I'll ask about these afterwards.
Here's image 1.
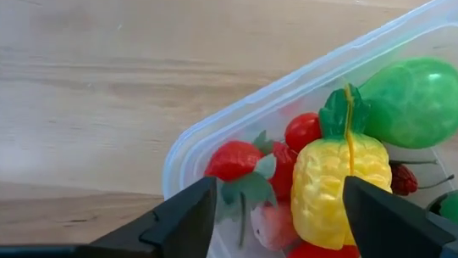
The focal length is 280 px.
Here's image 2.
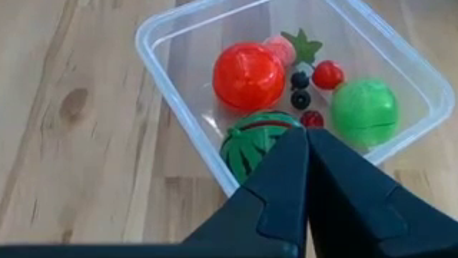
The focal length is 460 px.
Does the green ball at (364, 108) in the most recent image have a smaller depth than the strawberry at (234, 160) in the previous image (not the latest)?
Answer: Nope.
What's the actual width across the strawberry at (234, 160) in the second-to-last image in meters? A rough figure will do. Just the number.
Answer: 0.02
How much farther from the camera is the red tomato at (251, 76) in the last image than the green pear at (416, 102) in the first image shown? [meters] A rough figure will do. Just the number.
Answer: 0.20
